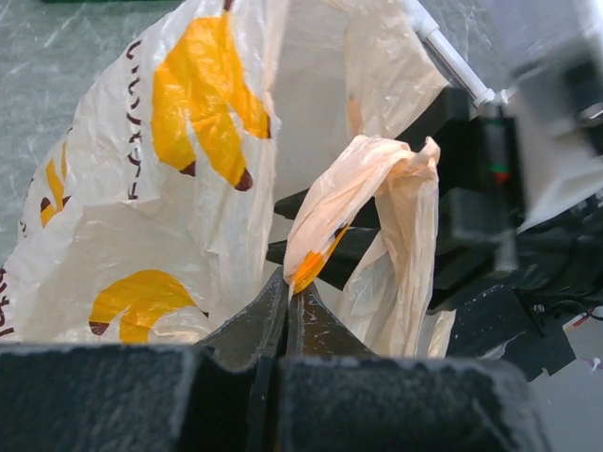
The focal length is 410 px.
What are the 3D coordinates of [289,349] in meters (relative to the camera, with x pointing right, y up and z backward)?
(-0.002, -0.025, -0.080)

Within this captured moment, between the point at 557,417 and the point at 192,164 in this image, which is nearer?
the point at 192,164

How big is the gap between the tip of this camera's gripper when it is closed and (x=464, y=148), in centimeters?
8.9

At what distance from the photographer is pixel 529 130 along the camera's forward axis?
0.467ft

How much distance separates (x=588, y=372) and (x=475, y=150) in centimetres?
52.2

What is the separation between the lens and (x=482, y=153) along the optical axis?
156 mm

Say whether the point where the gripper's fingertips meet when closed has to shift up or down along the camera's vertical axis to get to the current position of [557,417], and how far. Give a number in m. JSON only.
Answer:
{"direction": "down", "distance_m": 0.209}

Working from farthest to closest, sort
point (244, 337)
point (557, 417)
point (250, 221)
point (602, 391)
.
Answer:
1. point (602, 391)
2. point (557, 417)
3. point (250, 221)
4. point (244, 337)

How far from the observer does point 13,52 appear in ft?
1.230

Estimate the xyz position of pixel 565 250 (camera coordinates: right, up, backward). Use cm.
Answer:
(11.2, -1.0, -16.8)

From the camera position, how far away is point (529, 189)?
142mm

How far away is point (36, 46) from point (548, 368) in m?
0.663

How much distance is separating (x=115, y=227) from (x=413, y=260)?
0.364 feet

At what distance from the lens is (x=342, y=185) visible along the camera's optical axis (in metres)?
0.124

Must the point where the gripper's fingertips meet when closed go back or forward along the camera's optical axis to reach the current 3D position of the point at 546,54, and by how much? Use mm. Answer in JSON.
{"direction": "back", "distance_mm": 41}

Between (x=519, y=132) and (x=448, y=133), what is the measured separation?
0.027 meters

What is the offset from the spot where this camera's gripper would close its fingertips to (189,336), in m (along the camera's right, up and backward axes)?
(-0.044, -0.028, -0.021)

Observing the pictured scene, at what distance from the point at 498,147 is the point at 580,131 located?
1.63 inches

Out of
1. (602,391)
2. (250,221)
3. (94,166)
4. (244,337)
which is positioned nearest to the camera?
(244,337)

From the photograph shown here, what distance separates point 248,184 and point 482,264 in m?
0.094

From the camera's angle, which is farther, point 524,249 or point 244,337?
point 524,249

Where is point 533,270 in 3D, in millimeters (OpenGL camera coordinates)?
(101, -19, -173)

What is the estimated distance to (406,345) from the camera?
0.471 feet

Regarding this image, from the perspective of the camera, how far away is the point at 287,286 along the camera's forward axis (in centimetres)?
11.9

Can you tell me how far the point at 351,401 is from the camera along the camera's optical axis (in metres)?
0.031

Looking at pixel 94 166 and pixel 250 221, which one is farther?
pixel 94 166

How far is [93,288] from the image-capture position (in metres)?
0.169
